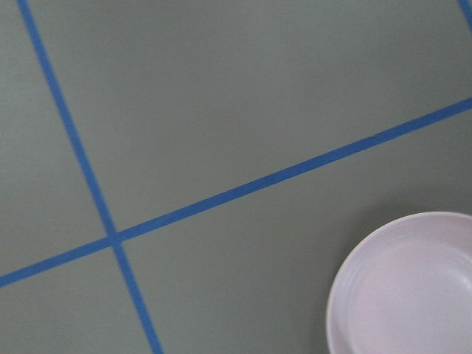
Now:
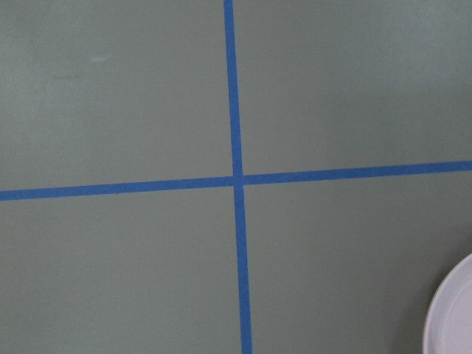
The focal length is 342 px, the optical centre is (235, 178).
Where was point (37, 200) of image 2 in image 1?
out of view
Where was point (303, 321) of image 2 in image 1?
out of view
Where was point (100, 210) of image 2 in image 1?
out of view
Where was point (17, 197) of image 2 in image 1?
out of view
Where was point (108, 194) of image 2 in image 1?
out of view
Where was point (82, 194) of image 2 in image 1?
out of view
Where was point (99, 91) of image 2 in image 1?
out of view
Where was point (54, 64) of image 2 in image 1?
out of view
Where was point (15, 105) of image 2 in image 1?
out of view
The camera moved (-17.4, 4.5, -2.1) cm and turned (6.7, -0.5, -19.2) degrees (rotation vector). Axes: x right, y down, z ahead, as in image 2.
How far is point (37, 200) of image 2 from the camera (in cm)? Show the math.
Same point in image 1: out of view, so can't triangulate
Depth ~ 35.6 cm
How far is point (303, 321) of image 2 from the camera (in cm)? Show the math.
Same point in image 1: out of view, so can't triangulate
Depth ~ 32.8 cm
